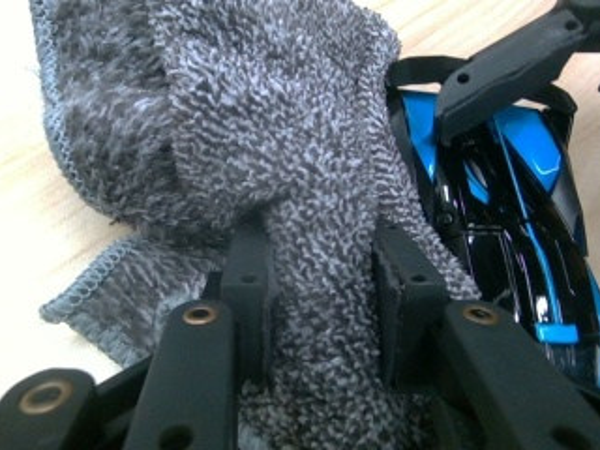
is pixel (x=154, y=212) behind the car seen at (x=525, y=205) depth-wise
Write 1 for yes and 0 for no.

0

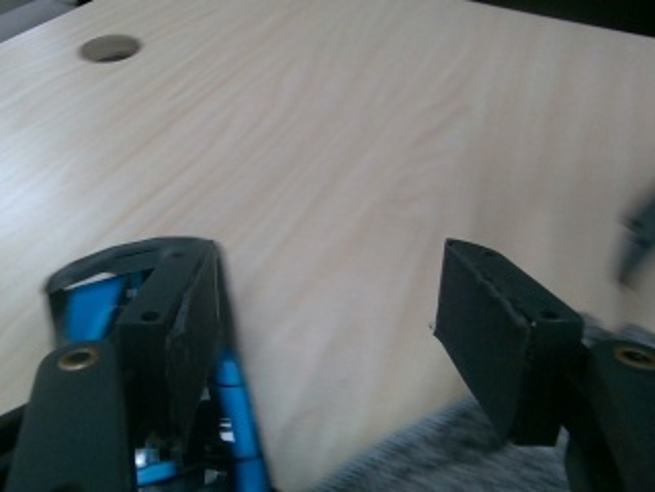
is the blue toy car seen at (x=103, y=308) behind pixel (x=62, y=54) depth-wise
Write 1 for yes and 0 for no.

0

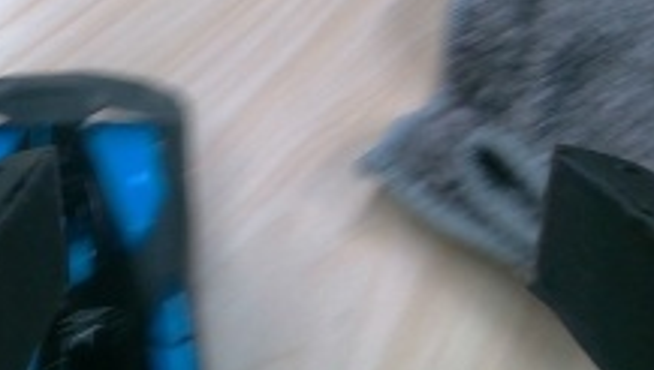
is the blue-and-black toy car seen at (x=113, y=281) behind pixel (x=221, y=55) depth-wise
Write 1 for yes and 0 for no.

0

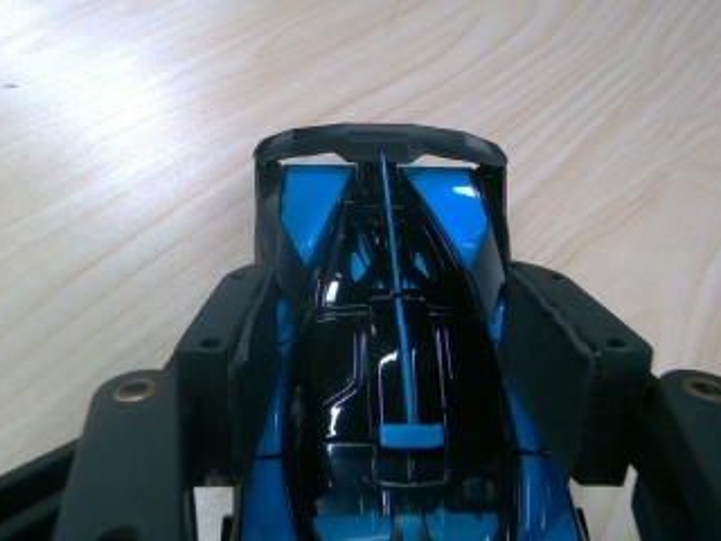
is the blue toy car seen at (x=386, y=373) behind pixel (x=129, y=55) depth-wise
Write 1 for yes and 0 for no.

0

